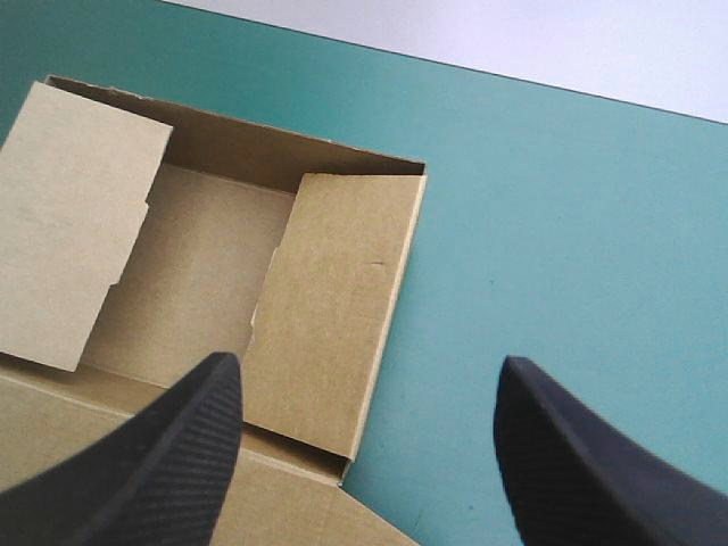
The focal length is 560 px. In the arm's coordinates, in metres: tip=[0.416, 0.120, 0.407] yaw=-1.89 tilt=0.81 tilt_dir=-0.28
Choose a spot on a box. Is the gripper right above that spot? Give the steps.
Box: at (173, 233)
Where the gripper would land: (377, 481)
Offset right in the image ~ -0.178 m
Offset up in the image ~ 0.196 m
Image right, in the arm's axes = (cos(yaw), sin(yaw)) = (cos(-1.89), sin(-1.89)) = (-0.314, -0.949)
Image up, in the arm's axes = (-sin(yaw), cos(yaw)) = (0.949, -0.314)
Move = offset right * image right + offset up * image up = -0.178 * (-0.314, -0.949) + 0.196 * (0.949, -0.314) = (0.242, 0.107) m
New position = tip + move = (0.416, 0.120) + (0.242, 0.107) = (0.658, 0.227) m
Length of the move = sqrt(0.242**2 + 0.107**2) = 0.265 m
Lined up (within 0.02 m)? 0.265 >= 0.02, so no
